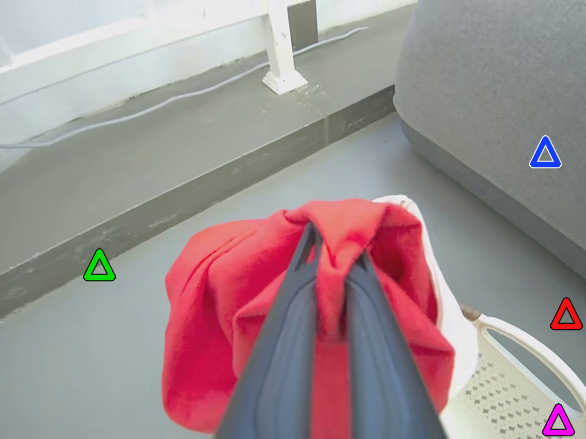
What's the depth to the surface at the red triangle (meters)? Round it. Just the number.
0.37
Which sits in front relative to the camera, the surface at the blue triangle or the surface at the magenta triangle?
surface at the magenta triangle
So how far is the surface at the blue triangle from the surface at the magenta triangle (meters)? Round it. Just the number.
0.26
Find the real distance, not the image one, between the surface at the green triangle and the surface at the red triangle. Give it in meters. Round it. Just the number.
0.70
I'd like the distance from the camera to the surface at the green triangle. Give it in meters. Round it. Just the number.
0.50
